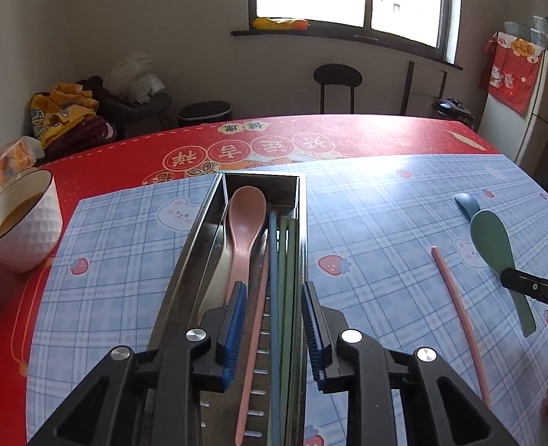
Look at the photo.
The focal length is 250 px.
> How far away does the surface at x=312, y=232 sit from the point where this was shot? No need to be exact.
26 centimetres
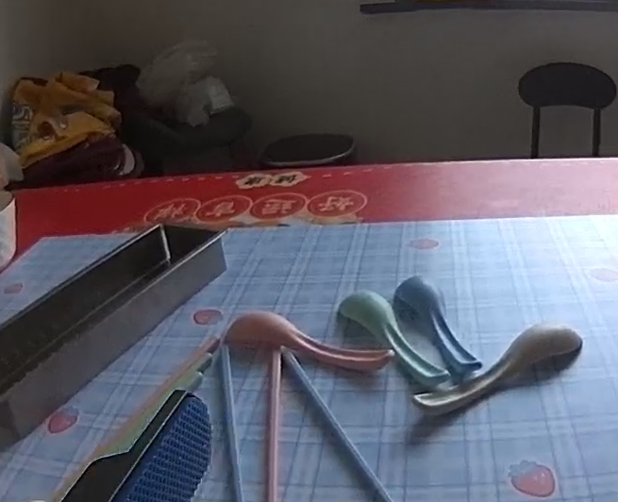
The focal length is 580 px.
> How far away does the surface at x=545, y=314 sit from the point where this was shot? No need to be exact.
43 centimetres
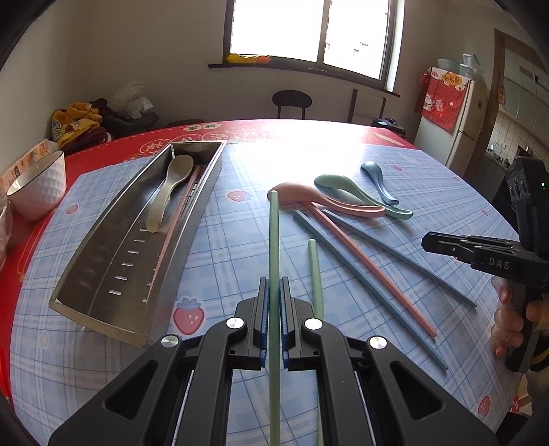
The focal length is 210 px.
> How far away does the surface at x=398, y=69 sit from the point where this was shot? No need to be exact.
118 centimetres
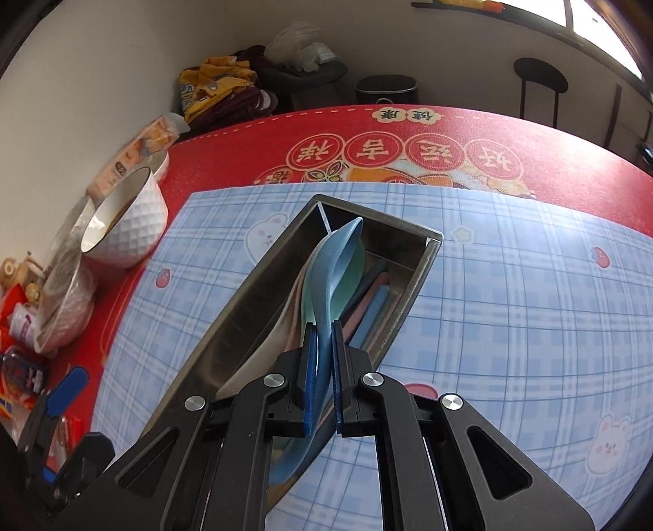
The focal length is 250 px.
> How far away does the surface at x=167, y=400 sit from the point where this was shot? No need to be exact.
12 centimetres
